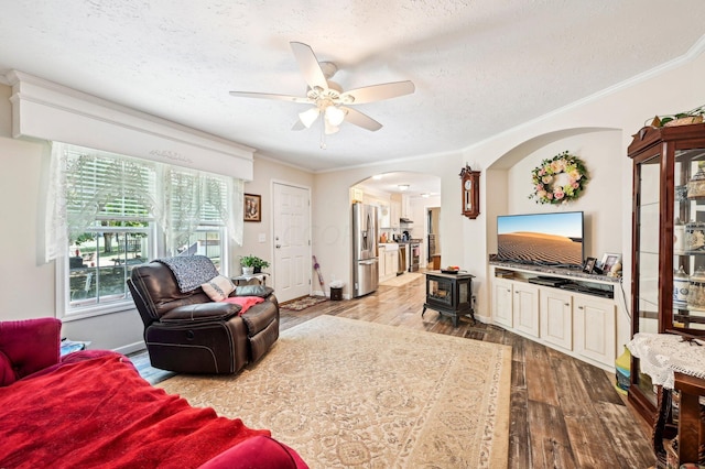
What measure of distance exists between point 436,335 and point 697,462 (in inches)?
83.9

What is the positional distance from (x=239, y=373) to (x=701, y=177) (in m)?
3.49

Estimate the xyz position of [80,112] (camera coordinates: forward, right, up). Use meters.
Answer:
(2.43, -2.35, 1.05)

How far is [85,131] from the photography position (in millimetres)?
2469

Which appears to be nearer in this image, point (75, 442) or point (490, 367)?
point (75, 442)

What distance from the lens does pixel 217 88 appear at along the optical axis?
235 centimetres

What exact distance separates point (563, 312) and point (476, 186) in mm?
1784

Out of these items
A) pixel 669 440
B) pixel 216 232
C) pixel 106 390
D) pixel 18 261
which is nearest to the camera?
pixel 106 390

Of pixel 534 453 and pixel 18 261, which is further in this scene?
pixel 18 261

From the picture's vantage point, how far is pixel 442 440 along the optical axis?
1662mm

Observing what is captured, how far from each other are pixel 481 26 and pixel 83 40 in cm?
245

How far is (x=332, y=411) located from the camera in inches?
76.1

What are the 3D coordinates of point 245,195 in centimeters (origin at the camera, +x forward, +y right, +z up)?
(417, -159, 58)

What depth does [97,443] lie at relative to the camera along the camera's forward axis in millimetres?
888

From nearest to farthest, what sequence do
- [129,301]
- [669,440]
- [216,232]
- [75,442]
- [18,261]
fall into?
[75,442] < [669,440] < [18,261] < [129,301] < [216,232]

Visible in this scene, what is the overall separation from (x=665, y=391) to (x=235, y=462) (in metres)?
2.22

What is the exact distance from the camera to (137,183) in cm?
290

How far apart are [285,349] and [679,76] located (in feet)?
12.8

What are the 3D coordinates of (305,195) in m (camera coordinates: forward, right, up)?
(5.36, -0.89, 0.75)

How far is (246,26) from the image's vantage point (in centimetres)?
165

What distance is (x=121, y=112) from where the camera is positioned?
269cm

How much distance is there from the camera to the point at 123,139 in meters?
2.72

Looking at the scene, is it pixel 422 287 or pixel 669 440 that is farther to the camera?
pixel 422 287
